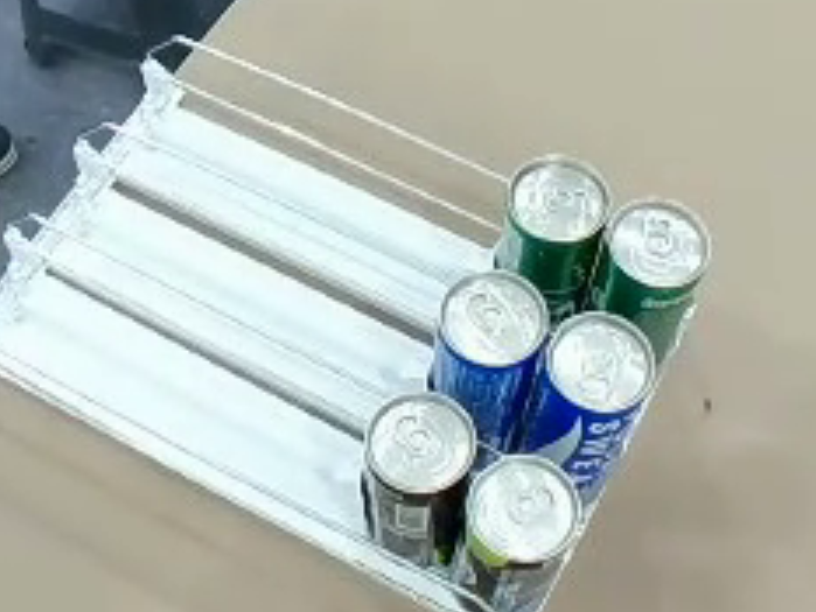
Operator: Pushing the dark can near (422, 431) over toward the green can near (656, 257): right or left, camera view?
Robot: right
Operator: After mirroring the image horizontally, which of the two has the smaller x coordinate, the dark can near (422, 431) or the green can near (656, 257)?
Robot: the green can
